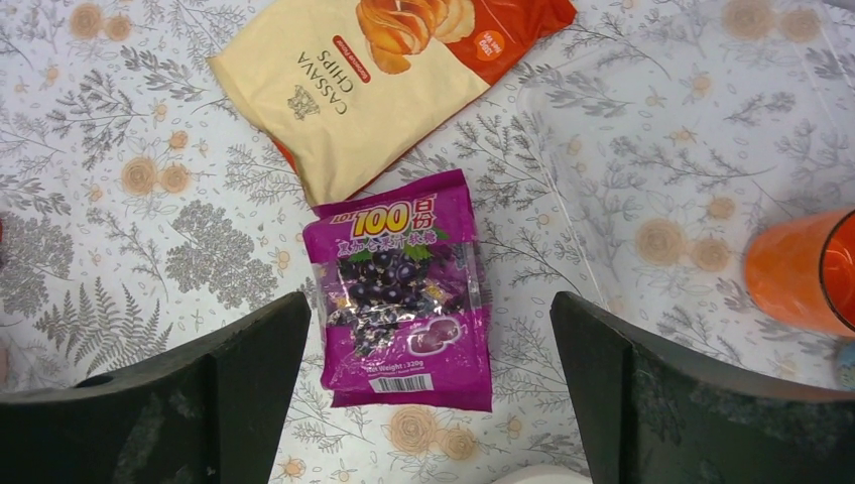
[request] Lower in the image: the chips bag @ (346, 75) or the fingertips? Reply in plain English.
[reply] In the image, the fingertips appear lower than the chips bag @ (346, 75).
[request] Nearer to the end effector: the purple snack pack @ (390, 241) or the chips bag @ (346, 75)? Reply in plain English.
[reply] It's the purple snack pack.
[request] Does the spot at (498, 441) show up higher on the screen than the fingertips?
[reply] No.
